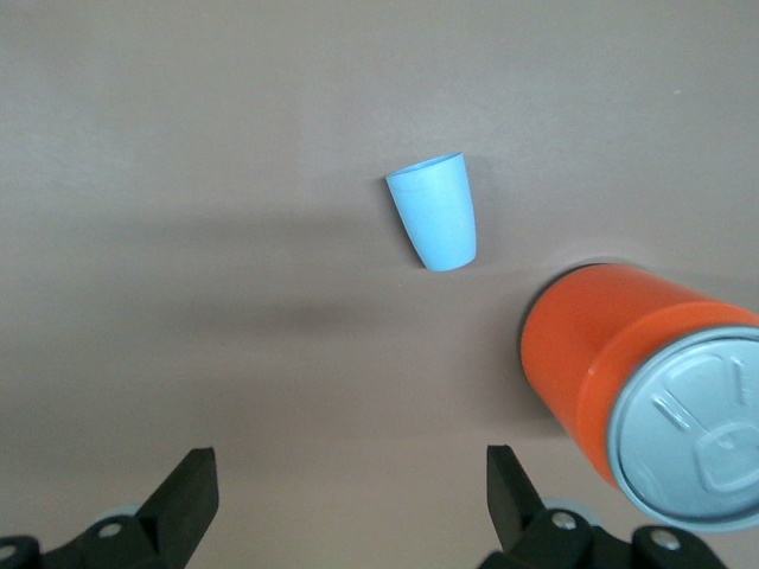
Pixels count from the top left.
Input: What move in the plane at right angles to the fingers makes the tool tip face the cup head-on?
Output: Right 6.3 cm, then up 9.5 cm
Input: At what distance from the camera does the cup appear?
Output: 43.4 cm
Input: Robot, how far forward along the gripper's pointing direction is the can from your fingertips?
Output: 19.6 cm
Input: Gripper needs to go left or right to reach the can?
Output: Right
